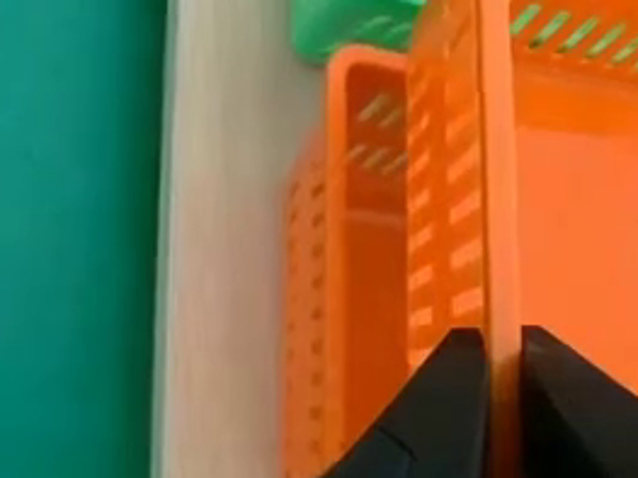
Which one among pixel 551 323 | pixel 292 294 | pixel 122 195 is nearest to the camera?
pixel 551 323

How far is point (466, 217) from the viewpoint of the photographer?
0.110 metres

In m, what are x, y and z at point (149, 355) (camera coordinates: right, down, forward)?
(-0.049, 0.034, 0.240)

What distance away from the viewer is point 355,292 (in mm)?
165

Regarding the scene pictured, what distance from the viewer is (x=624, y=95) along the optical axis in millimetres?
183

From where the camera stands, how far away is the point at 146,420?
0.777 ft

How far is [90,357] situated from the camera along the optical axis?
9.20 inches

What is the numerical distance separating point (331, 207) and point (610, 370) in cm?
7.4

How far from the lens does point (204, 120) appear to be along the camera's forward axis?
21.2 cm

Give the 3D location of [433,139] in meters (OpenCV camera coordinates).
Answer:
(0.020, -0.017, 0.133)

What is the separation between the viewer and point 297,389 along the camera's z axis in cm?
19.2

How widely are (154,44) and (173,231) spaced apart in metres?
0.083

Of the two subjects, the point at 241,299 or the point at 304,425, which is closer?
the point at 304,425

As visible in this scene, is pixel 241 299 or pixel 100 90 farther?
pixel 100 90

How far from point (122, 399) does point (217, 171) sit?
7.4cm

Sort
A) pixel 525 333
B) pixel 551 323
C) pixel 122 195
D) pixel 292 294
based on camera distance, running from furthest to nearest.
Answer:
pixel 122 195 → pixel 292 294 → pixel 551 323 → pixel 525 333

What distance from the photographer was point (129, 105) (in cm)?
25.1

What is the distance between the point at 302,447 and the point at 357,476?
12.2cm

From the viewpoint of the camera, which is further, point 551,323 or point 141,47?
point 141,47

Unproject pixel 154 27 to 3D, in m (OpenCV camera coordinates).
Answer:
(-0.052, -0.068, 0.259)

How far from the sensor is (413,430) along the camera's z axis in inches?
2.88

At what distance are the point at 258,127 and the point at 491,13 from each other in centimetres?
11.9

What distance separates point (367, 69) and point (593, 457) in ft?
0.370
